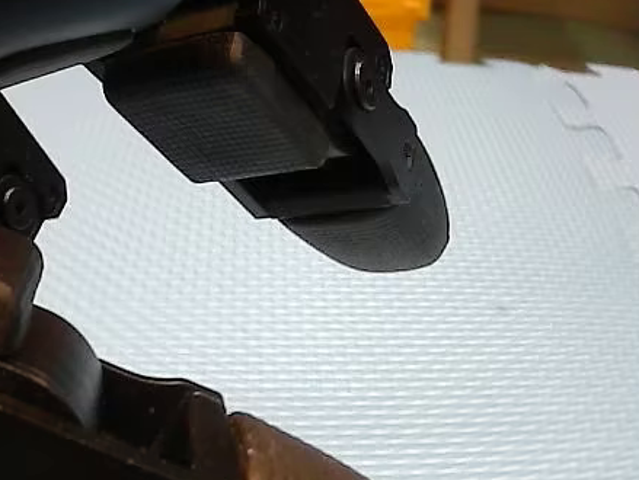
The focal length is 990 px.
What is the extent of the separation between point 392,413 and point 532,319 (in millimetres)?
64

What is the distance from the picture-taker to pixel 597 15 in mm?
2366

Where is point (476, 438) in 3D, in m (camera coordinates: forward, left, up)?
(0.258, -0.042, -0.052)

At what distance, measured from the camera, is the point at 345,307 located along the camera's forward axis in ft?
1.002

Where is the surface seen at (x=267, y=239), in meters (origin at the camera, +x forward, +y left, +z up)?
(0.337, 0.018, 0.000)

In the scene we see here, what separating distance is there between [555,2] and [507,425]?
2248 millimetres

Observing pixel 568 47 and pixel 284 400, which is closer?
pixel 284 400

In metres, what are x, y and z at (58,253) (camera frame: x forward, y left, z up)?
(0.322, 0.087, -0.004)

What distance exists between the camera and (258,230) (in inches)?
13.43

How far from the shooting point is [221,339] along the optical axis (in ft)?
0.951

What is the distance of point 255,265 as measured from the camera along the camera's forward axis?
32.2 cm

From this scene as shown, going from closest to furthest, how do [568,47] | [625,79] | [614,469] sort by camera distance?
[614,469] < [625,79] < [568,47]

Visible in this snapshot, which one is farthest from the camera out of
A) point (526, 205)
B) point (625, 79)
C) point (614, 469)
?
point (625, 79)

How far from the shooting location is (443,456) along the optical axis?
0.252 m

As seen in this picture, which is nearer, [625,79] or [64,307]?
[64,307]

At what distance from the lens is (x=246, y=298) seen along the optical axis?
30.7 centimetres

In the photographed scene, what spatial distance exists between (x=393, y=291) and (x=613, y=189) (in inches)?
4.74

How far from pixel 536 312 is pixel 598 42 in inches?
84.54

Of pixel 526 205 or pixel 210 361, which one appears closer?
pixel 210 361

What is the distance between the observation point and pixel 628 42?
2.325 meters

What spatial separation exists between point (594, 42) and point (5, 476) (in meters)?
2.379

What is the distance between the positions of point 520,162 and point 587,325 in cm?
10.7

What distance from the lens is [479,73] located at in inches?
18.54
